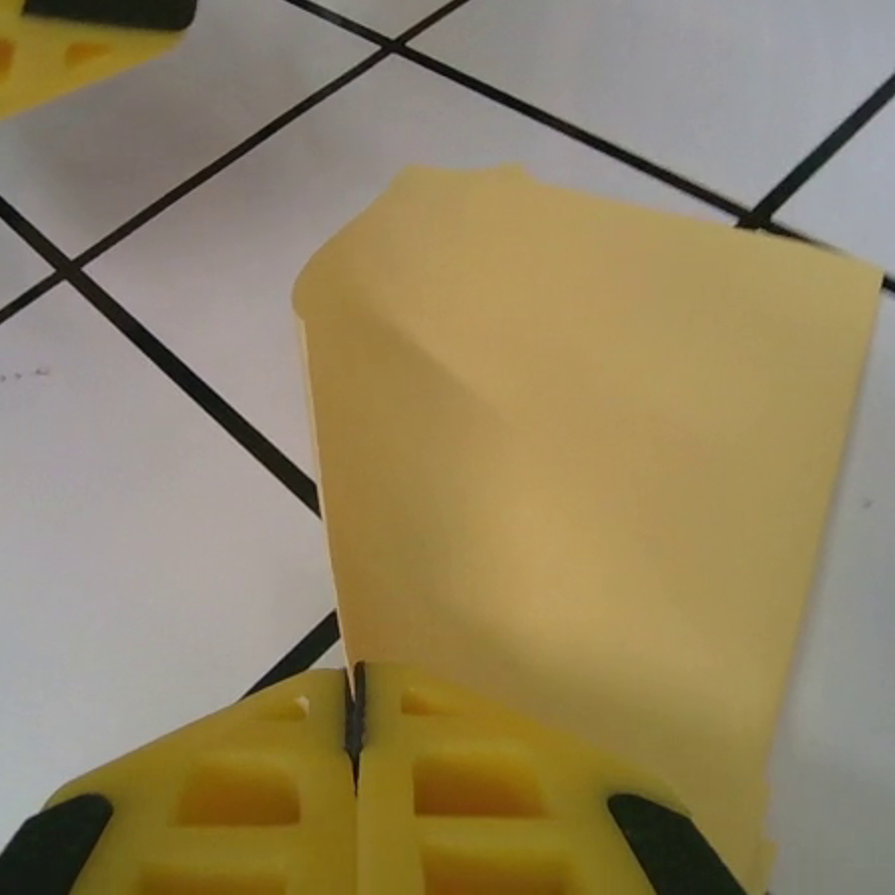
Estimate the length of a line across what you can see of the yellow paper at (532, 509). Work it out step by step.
True size ≈ 7.7 cm
Opposite edges: (321, 469), (813, 564)
Size in pixels = sqrt((813 - 321)^2 + (564 - 469)^2) = 501 px
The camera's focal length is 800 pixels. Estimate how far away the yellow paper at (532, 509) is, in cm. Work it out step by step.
Distance from the camera = focal length * true size / size in pixels = 800 * 7.7 / 501 = 12.3 cm
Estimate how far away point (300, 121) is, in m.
0.189
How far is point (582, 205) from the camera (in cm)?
16.1
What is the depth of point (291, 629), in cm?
12.2
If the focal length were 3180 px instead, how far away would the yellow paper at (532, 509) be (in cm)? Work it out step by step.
Distance from the camera = focal length * true size / size in pixels = 3180 * 7.7 / 501 = 48.9 cm
